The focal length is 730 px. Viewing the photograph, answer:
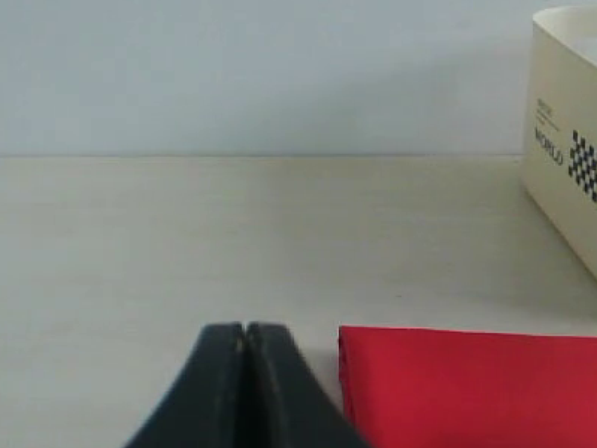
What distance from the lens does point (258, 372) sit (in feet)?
0.326

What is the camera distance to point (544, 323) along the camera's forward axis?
0.471 m

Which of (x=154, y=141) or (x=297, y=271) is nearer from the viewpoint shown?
(x=297, y=271)

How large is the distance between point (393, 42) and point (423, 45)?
26 mm

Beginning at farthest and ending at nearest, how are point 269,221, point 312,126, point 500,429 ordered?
point 312,126
point 269,221
point 500,429

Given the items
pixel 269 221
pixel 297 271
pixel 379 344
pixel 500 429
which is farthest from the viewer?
pixel 269 221

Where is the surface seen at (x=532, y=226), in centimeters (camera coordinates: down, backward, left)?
(0.1, -58.1, -17.8)

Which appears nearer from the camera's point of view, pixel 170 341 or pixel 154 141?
pixel 170 341

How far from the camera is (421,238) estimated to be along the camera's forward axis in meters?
0.561

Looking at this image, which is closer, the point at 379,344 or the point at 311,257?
the point at 379,344

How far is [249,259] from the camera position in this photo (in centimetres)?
53.4

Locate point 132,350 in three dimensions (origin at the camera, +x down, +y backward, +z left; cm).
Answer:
(7.6, -44.3, 10.0)

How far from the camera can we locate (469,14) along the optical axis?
633mm

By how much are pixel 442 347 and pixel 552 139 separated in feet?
0.651

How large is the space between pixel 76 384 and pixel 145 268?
0.398ft

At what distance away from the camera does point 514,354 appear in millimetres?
430

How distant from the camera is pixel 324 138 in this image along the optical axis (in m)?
0.691

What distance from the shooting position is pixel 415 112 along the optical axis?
679 mm

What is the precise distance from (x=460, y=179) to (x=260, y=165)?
179 millimetres

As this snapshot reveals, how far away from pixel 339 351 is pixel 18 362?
19.0 centimetres

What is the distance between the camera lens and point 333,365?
0.432 m

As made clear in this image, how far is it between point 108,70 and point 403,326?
368 millimetres

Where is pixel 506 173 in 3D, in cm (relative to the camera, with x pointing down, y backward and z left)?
(-4.5, -66.1, -18.2)
